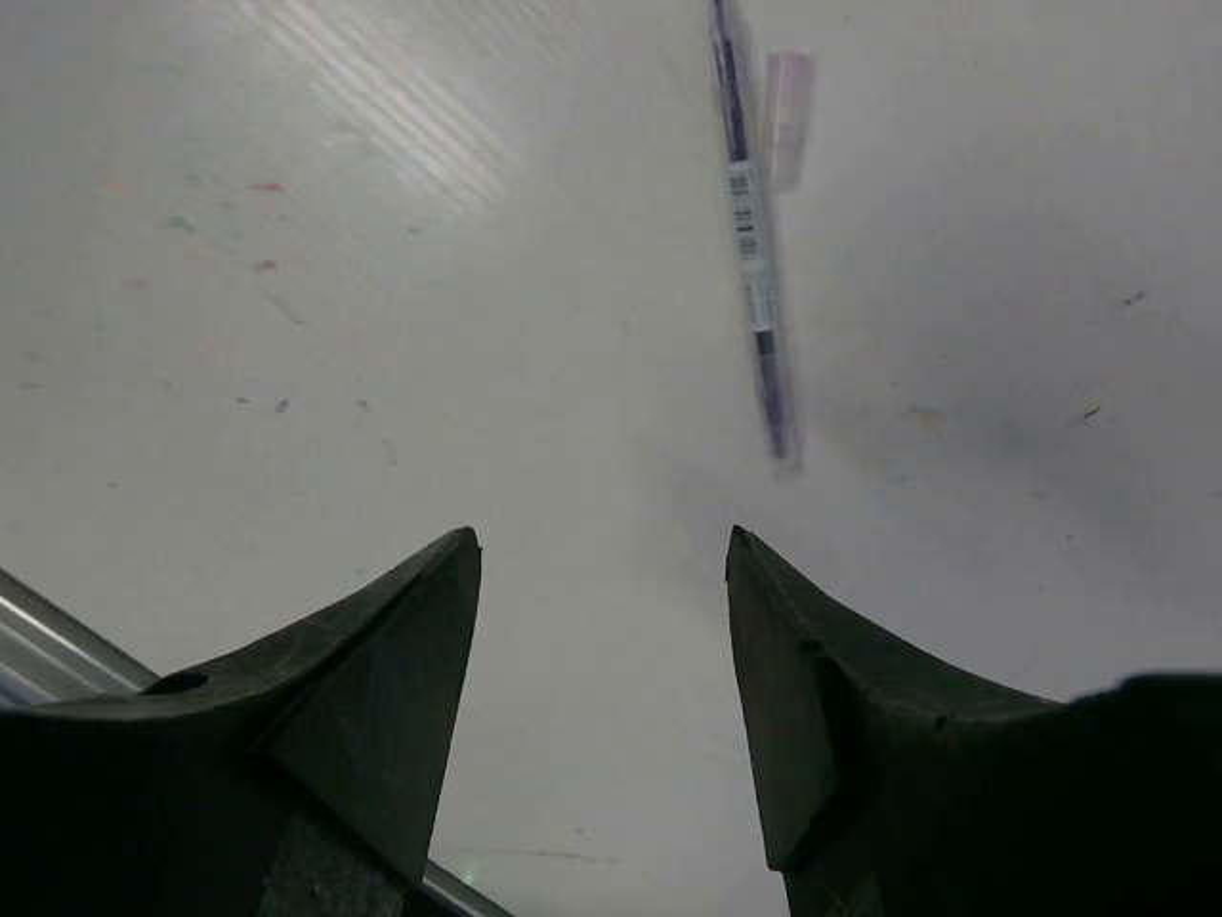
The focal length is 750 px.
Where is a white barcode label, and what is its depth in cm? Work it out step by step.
Pixel: (745, 186)
Edge pixels: (741, 164), (764, 328)
Size in pixels = √((764 - 741)² + (328 - 164)²) = 166 px
Actual size ≈ 4.8 cm
Distance = focal length · actual size / size in pixels = 750 · 4.8 / 166 = 21.7 cm
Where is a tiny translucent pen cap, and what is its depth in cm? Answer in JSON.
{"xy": [791, 71], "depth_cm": 19.8}
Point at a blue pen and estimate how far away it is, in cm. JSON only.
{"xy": [760, 291], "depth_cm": 22.3}
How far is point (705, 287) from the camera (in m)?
0.23
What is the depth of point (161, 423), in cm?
29.0
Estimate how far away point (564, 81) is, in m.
0.21
